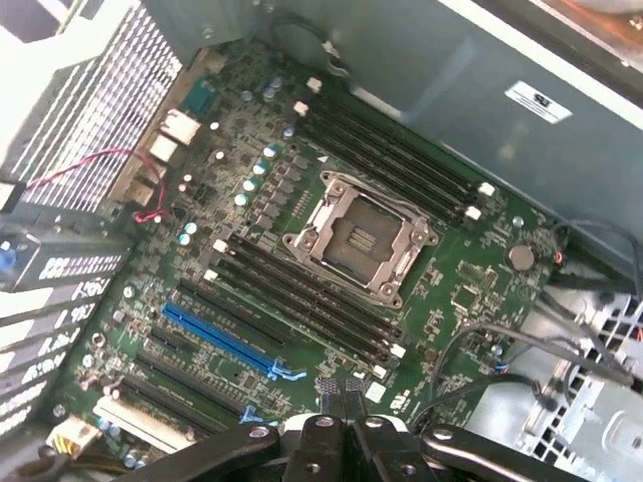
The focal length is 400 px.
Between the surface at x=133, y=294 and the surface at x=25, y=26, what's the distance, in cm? About 19.9 cm.
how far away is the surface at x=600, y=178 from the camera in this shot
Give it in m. About 0.228 m.
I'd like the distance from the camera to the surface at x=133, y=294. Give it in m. About 0.293 m.
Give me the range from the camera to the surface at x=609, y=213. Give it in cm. About 26.0 cm.
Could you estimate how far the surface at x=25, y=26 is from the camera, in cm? About 27.0 cm.
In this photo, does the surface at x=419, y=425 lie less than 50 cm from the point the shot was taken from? Yes.
